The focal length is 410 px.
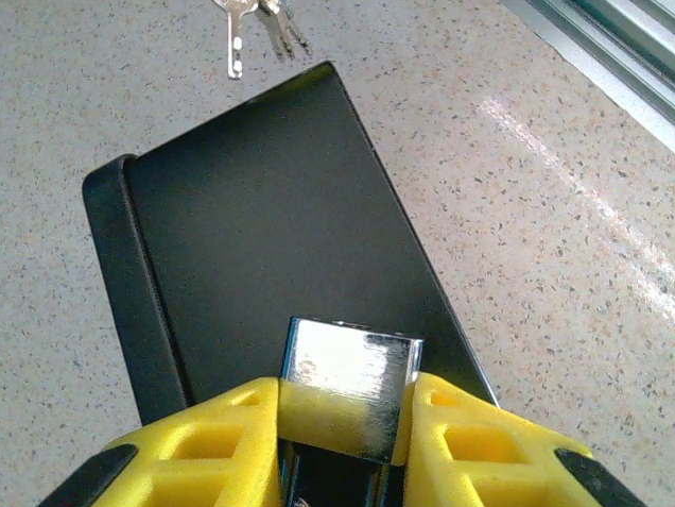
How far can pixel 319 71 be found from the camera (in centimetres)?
11.7

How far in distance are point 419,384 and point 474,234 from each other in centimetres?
20.1

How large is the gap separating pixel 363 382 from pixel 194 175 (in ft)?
0.25

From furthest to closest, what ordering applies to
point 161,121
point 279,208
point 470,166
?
point 161,121
point 470,166
point 279,208

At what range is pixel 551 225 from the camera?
259 millimetres

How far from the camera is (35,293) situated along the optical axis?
0.34m

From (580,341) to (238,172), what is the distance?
0.23 m

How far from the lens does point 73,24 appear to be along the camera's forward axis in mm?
384

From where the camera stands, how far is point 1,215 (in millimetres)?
364

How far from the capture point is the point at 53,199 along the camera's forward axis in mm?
354

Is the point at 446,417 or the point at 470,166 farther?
the point at 470,166

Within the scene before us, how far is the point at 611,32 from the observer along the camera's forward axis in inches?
10.82

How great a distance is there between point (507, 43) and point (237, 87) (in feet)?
0.67

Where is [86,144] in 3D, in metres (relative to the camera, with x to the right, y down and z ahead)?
(-0.218, -0.095, 0.356)

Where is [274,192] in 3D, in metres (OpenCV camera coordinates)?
(-0.017, -0.017, 0.114)

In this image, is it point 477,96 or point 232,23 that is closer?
point 232,23

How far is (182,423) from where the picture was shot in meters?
0.07

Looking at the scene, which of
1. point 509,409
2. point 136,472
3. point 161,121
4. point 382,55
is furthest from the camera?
point 161,121

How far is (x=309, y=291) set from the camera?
10.7 cm

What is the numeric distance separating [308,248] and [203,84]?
28.6 centimetres

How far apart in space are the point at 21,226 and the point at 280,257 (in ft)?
1.18

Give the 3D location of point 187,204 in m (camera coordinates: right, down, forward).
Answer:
(-0.043, -0.014, 0.118)

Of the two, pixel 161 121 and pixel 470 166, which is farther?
pixel 161 121
